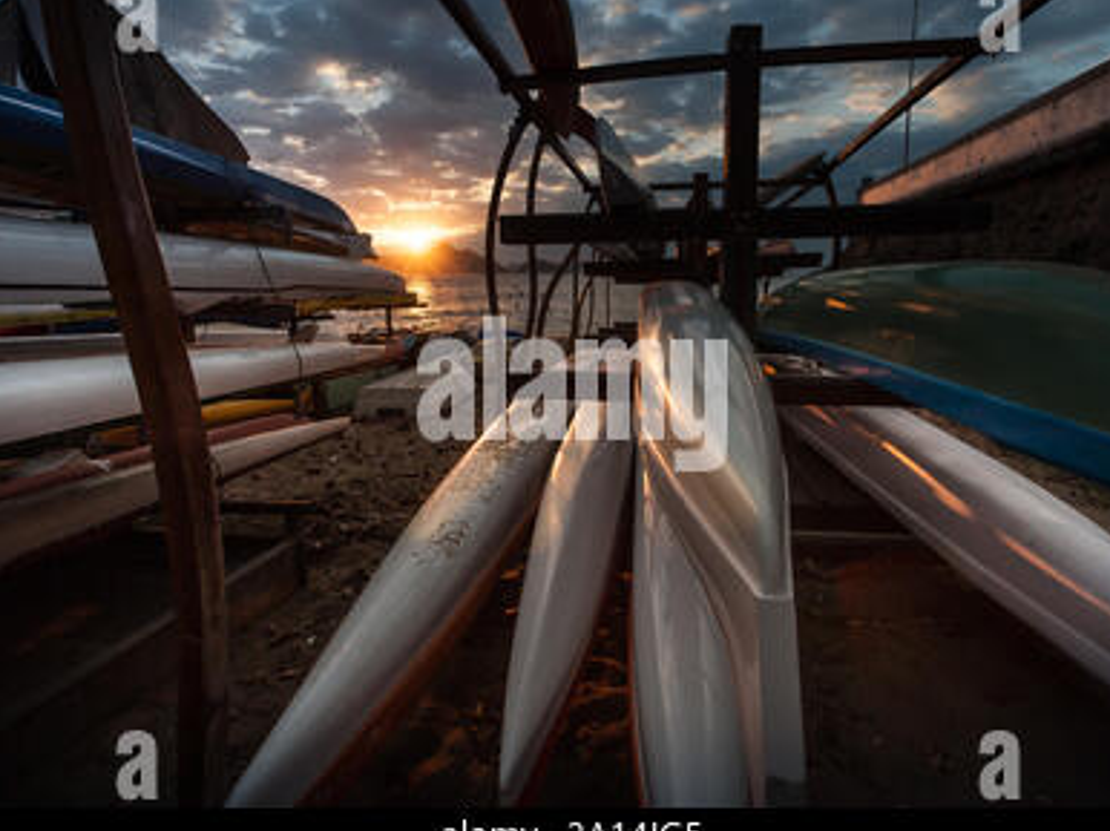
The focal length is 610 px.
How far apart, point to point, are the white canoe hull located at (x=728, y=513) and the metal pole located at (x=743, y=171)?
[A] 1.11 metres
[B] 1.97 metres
[B] 1.97 metres
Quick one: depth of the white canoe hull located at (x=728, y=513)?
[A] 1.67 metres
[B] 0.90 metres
[A] 1.67 metres
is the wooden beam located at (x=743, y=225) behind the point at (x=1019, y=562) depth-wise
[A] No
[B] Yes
[B] Yes
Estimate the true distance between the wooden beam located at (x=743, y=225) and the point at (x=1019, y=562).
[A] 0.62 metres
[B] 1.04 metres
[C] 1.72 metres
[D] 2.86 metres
[C] 1.72 metres
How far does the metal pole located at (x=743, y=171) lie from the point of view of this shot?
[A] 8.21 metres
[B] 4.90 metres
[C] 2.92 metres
[C] 2.92 metres
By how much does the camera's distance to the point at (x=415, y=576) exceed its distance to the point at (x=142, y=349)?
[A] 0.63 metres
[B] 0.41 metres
[A] 0.63 metres
